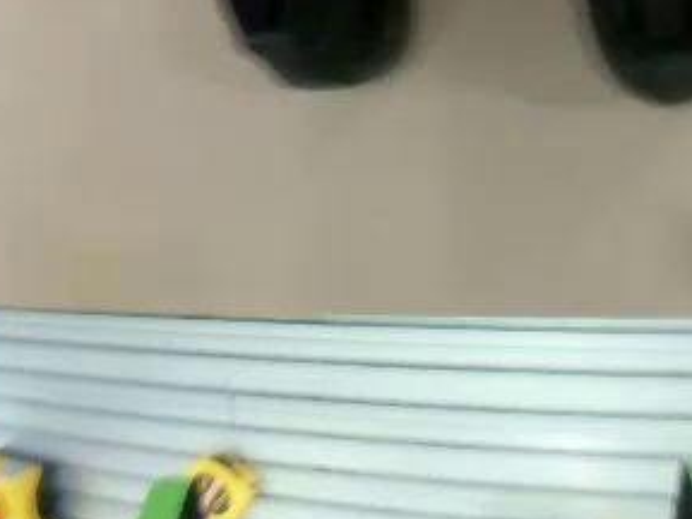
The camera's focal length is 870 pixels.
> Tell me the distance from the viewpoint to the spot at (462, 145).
42.7 cm
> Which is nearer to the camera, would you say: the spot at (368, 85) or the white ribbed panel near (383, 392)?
The spot at (368, 85)
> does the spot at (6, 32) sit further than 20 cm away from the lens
Yes
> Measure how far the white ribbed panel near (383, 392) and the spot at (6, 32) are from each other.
36.6 cm
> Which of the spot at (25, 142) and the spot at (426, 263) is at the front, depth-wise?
The spot at (426, 263)
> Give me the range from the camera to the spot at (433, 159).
43.5 cm
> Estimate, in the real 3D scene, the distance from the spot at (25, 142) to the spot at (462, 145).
29.6 cm
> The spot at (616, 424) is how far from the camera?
56.2 cm
